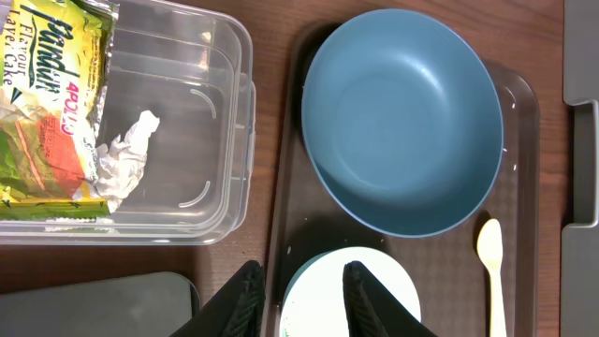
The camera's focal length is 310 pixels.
Prompt: Compared with the jaws, is the white tissue on the left or the right? Reply in plain English.
Response: In this image, the white tissue sits on the gripper's left.

Prompt: By how much should the gripper move forward to bring its tips level with the white tissue? Reply in plain English.
Response: Depth-wise, along the approach, the white tissue lies in front of the fingers by 12.2cm.

